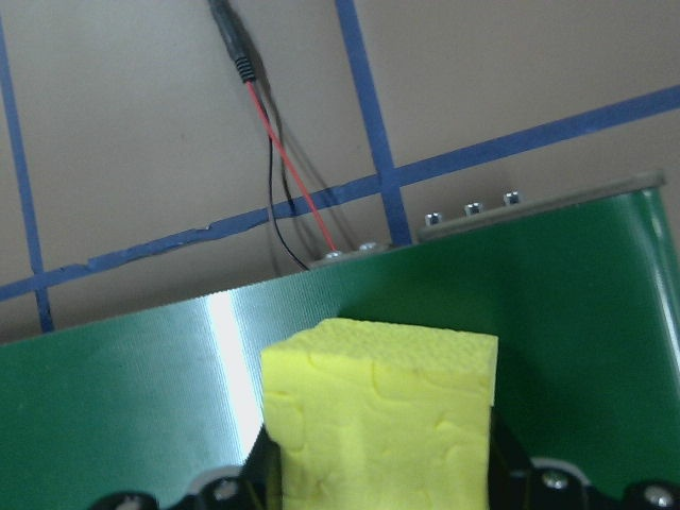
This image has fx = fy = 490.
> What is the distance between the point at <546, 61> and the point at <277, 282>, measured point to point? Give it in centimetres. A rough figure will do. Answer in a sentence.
The actual distance between the point at <546, 61> and the point at <277, 282> is close to 16 centimetres.
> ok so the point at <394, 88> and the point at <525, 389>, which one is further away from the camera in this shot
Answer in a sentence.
For the point at <394, 88> versus the point at <525, 389>, the deeper object is the point at <394, 88>.
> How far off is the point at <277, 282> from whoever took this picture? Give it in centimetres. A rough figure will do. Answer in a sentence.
Seen from the camera, the point at <277, 282> lies at a depth of 19 centimetres.
